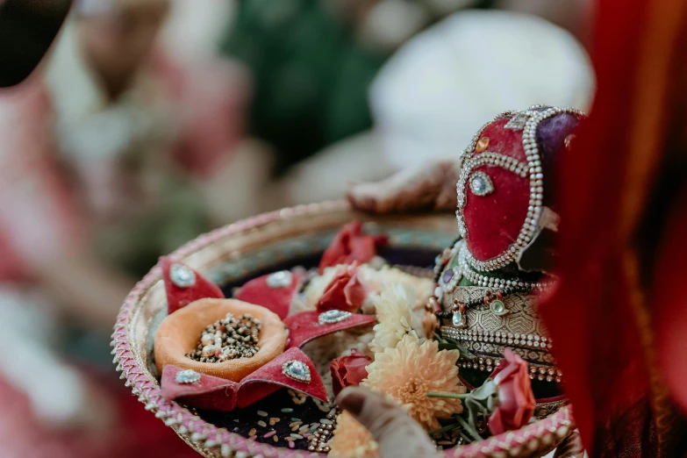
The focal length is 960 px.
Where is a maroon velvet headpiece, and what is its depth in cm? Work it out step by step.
Location: (511, 182)
Edges: (477, 267), (542, 107)
Size in pixels = √((542 - 477)² + (267 - 107)²) = 173 px
True size ≈ 11.7 cm
Distance from the camera = focal length · true size / size in pixels = 960 · 11.7 / 173 = 64.9 cm
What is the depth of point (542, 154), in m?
0.636
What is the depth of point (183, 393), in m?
0.674
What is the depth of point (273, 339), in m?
0.746
